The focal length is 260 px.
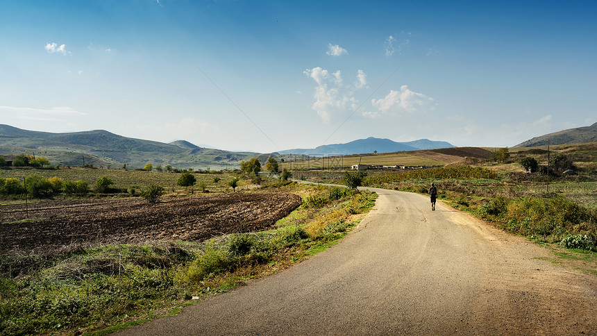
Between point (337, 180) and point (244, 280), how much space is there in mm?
57978

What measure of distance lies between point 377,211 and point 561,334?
14.9 meters

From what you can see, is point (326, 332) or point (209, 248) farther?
point (209, 248)

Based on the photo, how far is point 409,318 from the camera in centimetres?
557

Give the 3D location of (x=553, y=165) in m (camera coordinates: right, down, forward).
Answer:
(50.44, -0.48, 51.59)

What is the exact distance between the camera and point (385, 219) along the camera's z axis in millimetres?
16781

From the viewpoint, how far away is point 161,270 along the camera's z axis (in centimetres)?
991

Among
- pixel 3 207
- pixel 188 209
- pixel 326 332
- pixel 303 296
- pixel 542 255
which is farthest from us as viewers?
pixel 3 207

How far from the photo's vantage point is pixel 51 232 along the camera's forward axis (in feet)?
81.0

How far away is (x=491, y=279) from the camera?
7488 millimetres

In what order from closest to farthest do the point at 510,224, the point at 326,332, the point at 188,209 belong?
the point at 326,332, the point at 510,224, the point at 188,209

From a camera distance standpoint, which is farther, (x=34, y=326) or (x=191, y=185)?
(x=191, y=185)

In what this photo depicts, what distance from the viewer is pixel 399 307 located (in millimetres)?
6043

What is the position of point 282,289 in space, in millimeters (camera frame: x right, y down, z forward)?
(-460, 3418, 7363)

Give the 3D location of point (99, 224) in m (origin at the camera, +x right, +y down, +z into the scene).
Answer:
(-21.74, 6.19, 28.53)

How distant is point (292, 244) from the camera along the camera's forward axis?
1227 cm

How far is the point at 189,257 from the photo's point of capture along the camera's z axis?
466 inches

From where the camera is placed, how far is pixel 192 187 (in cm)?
7462

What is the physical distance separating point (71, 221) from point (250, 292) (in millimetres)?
35043

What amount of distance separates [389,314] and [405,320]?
1.14 ft

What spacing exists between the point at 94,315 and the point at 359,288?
661cm

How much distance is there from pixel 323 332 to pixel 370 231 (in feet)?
30.6
